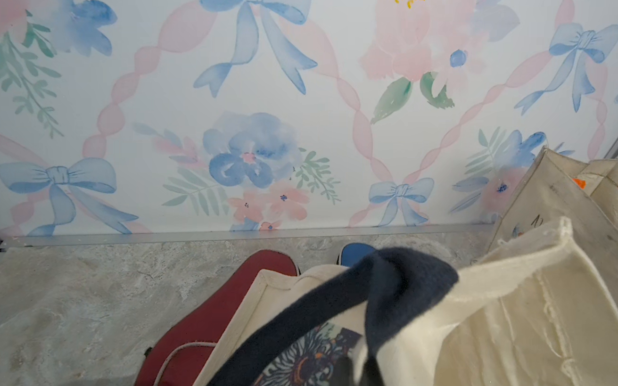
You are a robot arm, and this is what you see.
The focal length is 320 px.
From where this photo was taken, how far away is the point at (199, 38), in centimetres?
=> 44 centimetres
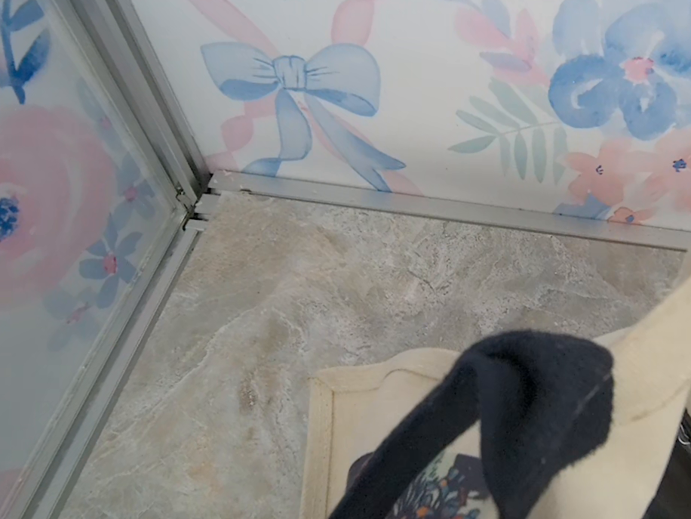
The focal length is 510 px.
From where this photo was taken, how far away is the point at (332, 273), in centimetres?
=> 43 centimetres
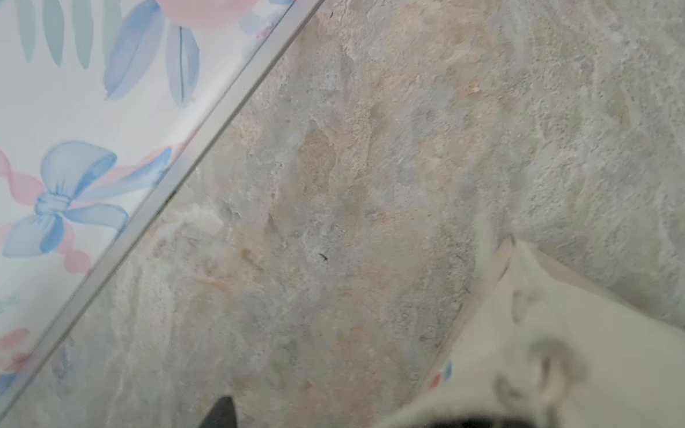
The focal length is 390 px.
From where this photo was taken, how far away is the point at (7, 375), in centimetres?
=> 44 centimetres
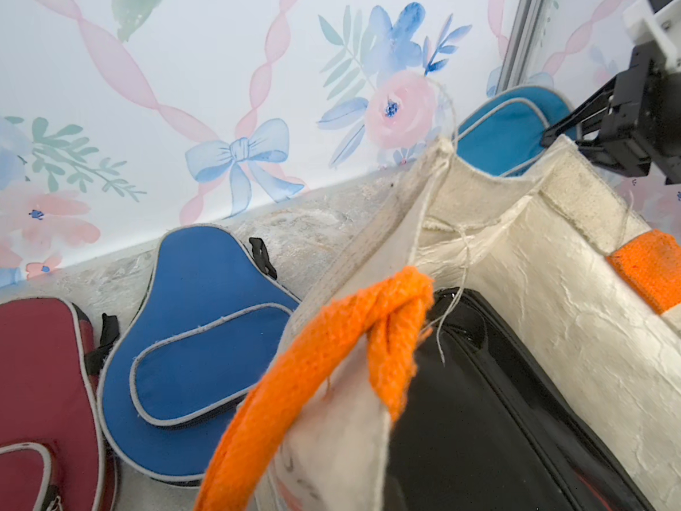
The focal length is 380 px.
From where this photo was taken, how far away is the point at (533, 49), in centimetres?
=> 66 centimetres
